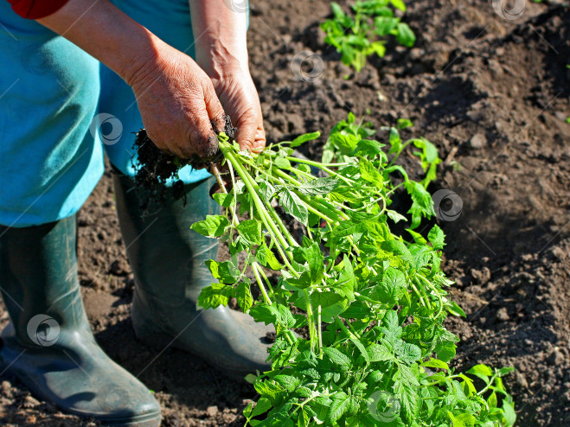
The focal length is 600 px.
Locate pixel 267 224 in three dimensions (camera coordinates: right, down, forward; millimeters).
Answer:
(-44, 27, 1509)

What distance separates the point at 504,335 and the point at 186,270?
1.21 meters

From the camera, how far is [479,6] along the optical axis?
3.81 meters

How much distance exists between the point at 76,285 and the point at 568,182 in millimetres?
2198

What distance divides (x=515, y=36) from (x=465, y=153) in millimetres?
992

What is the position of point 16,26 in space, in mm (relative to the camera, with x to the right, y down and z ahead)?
(-775, -539, 1734)

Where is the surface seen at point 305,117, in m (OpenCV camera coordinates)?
(0.11, -0.50, 3.15)

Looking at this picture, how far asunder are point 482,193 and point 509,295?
0.56 metres

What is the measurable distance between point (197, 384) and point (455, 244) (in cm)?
124

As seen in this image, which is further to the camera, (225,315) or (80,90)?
(225,315)

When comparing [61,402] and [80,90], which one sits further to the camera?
[61,402]

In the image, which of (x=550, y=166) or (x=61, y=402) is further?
(x=550, y=166)

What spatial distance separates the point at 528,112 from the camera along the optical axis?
312 centimetres

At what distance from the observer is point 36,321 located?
2.22 m

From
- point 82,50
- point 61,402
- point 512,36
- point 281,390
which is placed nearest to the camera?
point 281,390

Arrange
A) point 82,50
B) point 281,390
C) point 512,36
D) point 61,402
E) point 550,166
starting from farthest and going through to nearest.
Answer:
point 512,36 → point 550,166 → point 61,402 → point 82,50 → point 281,390

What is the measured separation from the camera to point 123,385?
87.2 inches

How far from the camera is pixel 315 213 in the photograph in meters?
1.56

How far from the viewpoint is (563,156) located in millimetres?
2861

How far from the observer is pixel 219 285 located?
150 cm

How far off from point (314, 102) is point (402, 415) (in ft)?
7.12

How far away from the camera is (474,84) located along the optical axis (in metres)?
3.19

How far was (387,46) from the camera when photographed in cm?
375
